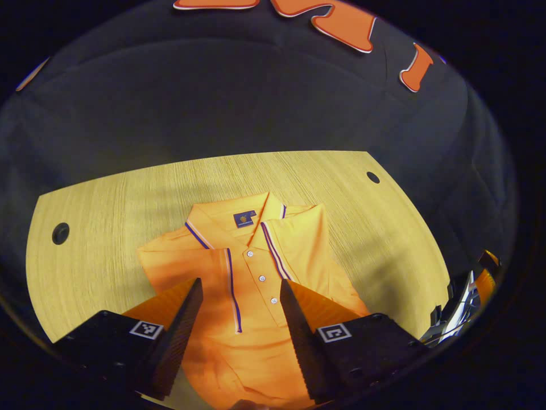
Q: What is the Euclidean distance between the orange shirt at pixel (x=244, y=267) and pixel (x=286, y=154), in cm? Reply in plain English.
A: Around 36.9 cm, point to point.
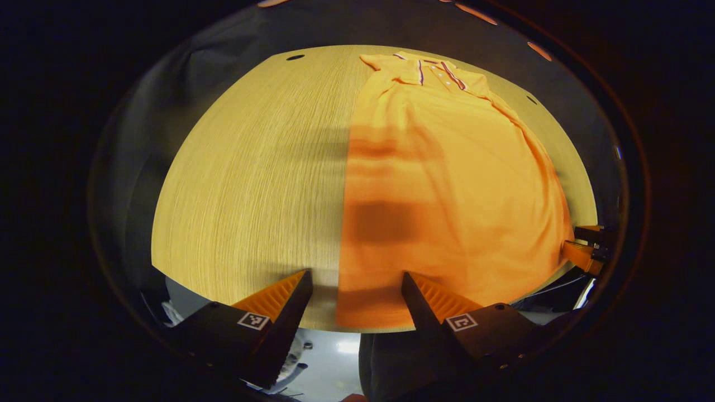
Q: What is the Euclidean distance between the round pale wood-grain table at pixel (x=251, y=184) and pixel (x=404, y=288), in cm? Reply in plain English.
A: Around 20.7 cm, point to point.
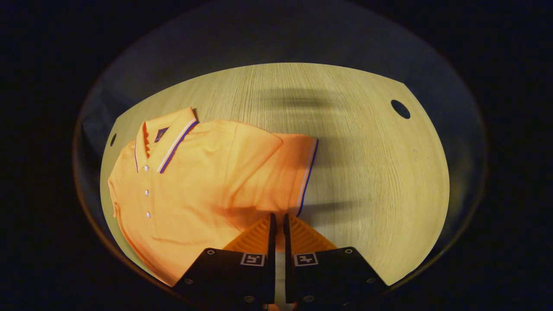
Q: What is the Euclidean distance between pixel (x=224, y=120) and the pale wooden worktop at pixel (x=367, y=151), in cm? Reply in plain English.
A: Around 20.2 cm, point to point.
